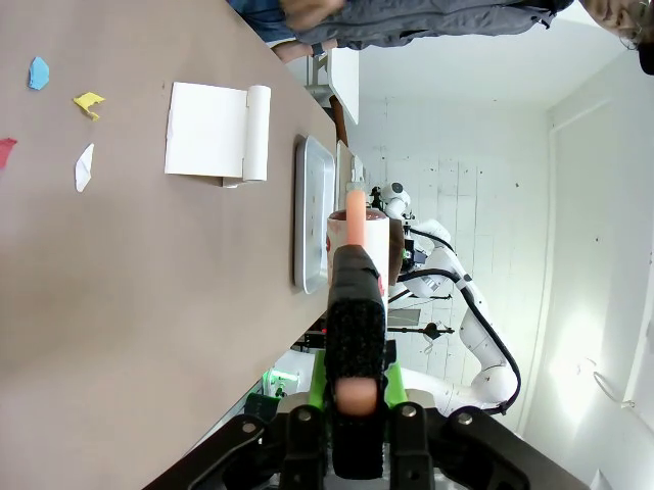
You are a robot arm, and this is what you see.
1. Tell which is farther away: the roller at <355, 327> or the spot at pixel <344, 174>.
The spot at pixel <344, 174>
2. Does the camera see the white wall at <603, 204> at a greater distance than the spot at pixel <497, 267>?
No
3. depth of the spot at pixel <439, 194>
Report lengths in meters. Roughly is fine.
Approx. 3.50 m
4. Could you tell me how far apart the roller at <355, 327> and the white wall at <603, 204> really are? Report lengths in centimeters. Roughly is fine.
Approx. 292 cm
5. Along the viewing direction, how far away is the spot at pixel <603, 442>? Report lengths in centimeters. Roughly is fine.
Approx. 177 cm
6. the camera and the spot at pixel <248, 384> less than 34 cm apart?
No
